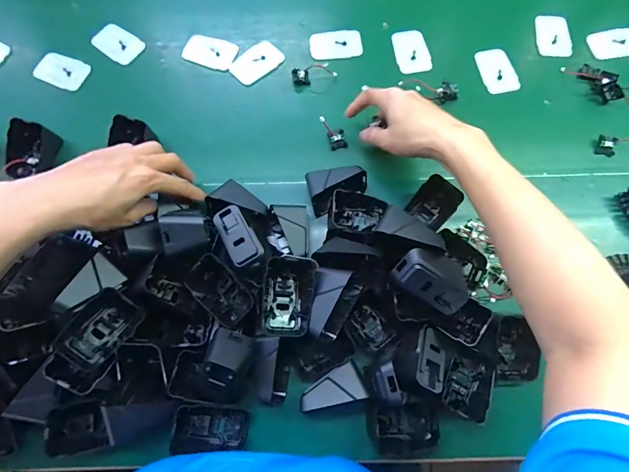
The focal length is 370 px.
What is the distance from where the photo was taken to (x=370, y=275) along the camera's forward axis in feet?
1.246

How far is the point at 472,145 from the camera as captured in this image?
314 mm

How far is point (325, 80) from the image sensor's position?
19.74 inches

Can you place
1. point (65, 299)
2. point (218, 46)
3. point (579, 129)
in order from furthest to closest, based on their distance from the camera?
point (218, 46)
point (579, 129)
point (65, 299)

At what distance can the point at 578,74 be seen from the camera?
19.48 inches

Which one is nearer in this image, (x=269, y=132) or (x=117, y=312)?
(x=117, y=312)

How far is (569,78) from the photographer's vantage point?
1.619 feet

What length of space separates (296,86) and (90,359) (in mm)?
393

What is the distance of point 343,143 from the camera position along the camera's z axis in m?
0.468

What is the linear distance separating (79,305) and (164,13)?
1.876 feet

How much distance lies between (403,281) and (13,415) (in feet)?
1.244

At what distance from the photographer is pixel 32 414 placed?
0.361 metres

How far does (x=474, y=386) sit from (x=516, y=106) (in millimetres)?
361

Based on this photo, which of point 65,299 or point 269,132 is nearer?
point 65,299

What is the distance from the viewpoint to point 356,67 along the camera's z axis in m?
0.507

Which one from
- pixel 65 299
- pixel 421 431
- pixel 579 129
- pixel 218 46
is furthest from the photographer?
pixel 218 46

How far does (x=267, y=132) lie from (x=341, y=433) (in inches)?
15.14

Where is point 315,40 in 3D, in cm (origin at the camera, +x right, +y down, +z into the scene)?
(0.2, -27.5, 52.3)

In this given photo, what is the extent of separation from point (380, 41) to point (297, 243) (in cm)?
33.4

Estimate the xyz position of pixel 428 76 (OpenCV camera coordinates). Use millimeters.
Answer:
(153, -213, 492)

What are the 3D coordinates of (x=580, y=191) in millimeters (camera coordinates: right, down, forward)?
(324, -54, 441)

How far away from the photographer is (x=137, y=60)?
526mm
